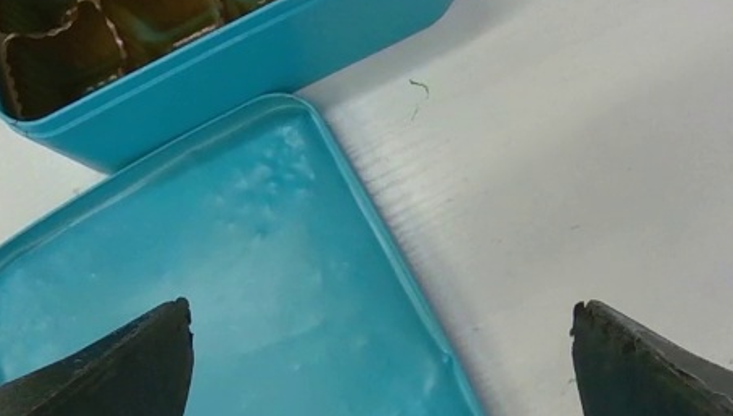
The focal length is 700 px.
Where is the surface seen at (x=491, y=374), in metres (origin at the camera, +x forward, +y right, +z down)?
(0.260, 0.047, 0.063)

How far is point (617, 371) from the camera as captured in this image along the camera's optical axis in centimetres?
11.8

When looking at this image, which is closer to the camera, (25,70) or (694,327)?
(694,327)

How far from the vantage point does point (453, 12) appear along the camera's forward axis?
29.8 cm

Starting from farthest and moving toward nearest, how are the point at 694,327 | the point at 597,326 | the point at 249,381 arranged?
the point at 249,381 → the point at 694,327 → the point at 597,326

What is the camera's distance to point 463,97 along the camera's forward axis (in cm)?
28.8

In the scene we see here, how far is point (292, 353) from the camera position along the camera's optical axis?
27.6 centimetres

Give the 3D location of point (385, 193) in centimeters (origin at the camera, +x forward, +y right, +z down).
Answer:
(28.6, 0.8, -0.6)

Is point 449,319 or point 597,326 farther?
point 449,319

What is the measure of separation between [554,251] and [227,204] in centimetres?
13.5

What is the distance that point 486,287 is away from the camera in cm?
26.8

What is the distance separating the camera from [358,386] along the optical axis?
267 mm

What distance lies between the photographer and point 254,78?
28.2 centimetres

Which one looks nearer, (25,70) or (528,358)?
(528,358)

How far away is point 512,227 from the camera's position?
0.272m

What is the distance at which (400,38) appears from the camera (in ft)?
0.975

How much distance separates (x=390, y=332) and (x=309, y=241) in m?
0.050

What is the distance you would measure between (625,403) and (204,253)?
0.693 feet

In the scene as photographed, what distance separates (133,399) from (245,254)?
178mm

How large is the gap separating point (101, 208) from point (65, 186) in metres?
0.024

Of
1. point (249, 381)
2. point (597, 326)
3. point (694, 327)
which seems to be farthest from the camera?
point (249, 381)

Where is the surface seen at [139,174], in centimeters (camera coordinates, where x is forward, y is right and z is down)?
(30.4, -9.7, -1.4)

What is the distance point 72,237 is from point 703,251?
0.259 metres
